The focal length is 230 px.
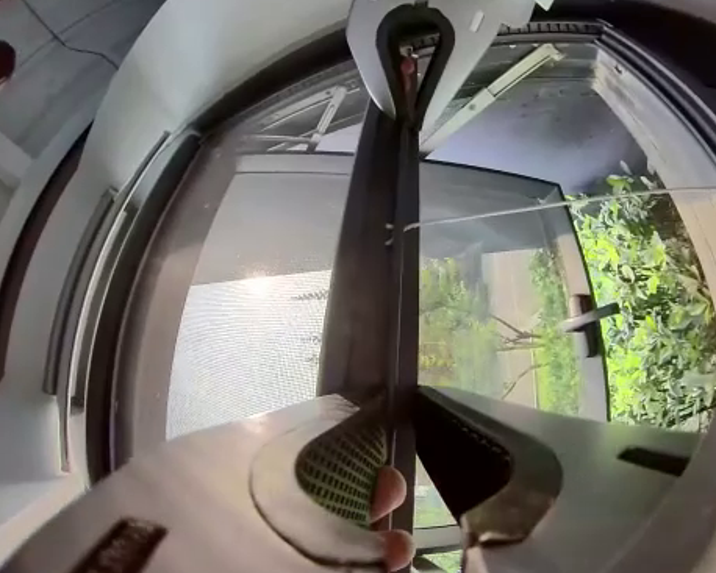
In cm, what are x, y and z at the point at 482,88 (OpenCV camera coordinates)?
(19.1, -33.1, 27.7)

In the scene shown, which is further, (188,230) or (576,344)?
(188,230)

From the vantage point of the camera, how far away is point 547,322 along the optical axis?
354 millimetres

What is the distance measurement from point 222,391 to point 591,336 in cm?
63.7

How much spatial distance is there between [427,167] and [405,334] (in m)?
0.431

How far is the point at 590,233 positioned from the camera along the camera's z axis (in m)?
0.411

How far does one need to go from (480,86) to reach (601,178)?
504mm

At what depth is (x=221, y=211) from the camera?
1.529 feet

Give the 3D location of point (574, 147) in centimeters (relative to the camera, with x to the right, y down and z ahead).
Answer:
(50.9, -33.9, 36.3)

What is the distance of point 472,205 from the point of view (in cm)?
43.4

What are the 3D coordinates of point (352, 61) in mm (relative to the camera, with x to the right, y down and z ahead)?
(-24, -324, 262)

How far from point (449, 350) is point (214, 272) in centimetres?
43.5

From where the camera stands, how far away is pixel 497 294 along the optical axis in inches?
14.99

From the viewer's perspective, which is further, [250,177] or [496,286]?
[250,177]

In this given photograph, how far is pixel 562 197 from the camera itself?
38.6cm

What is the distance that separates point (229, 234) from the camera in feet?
1.465

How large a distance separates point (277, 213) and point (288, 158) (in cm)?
12.0

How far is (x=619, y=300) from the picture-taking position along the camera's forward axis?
0.331 metres

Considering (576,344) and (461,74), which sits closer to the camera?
(461,74)

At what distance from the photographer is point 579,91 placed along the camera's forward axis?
0.235 m
